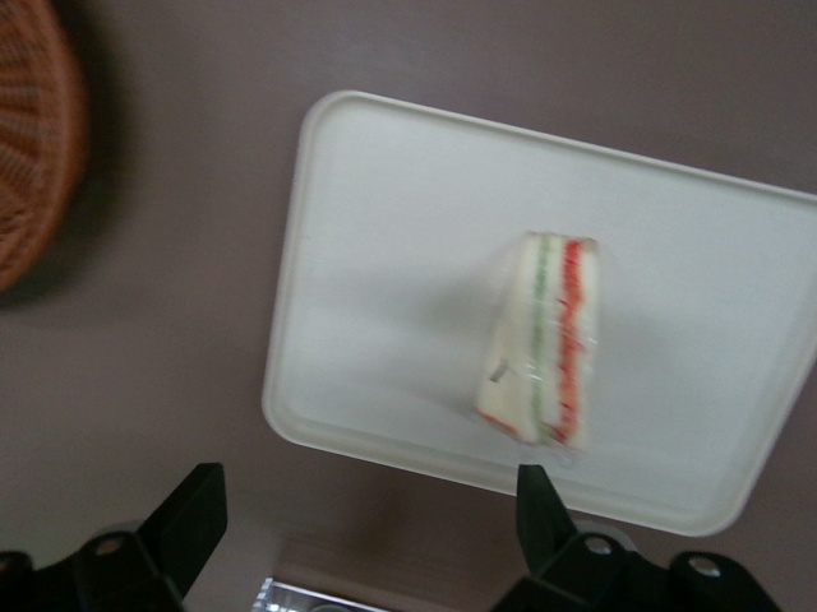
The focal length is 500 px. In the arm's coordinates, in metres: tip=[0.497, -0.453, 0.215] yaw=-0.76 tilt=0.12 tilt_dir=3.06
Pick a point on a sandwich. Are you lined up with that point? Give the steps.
Sandwich: at (545, 338)
Spot straight below the gripper: (419, 316)
Offset right in the picture ≈ 0.091 m
Offset up in the picture ≈ -0.014 m
Picture right, in the arm's axes = (cos(yaw), sin(yaw)) = (cos(-0.76), sin(-0.76)) = (0.725, -0.689)
Picture up, in the arm's axes = (-sin(yaw), cos(yaw)) = (0.689, 0.725)
Move = offset right × picture right + offset up × picture up = 0.091 × (0.725, -0.689) + (-0.014) × (0.689, 0.725) = (0.056, -0.073) m
Goal = tip + move = (0.497, -0.453) + (0.056, -0.073) = (0.553, -0.526) m
Length of the move = √(0.056² + (-0.073)²) = 0.092 m
Lined up (within 0.02 m)? 0.092 ≥ 0.02, so no
